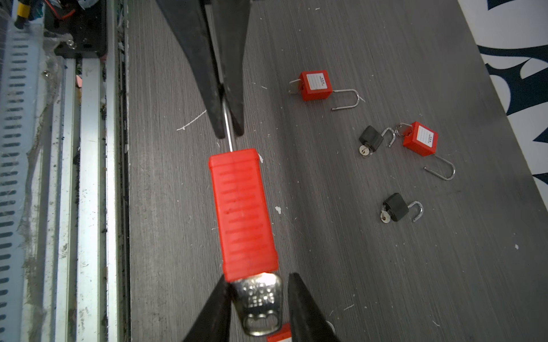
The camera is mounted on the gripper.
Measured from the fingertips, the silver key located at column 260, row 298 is 0.7 in away.
